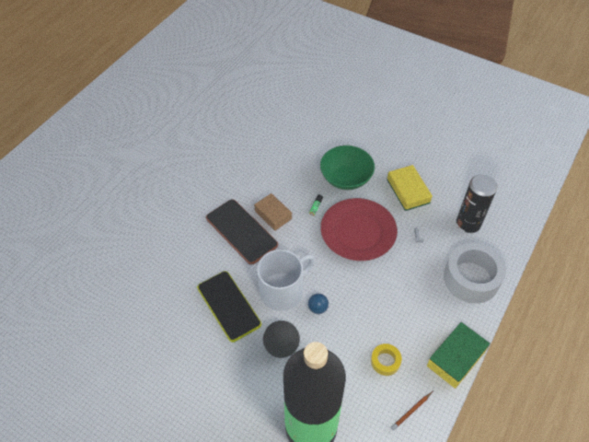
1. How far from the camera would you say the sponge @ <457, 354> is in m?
1.08
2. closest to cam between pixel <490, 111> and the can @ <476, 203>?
can @ <476, 203>
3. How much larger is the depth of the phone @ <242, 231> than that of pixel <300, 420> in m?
0.38
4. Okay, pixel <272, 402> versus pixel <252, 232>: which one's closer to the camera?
pixel <272, 402>
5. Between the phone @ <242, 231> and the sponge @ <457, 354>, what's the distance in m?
0.49
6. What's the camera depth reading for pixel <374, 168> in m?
1.32
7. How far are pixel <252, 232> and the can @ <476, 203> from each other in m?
0.45
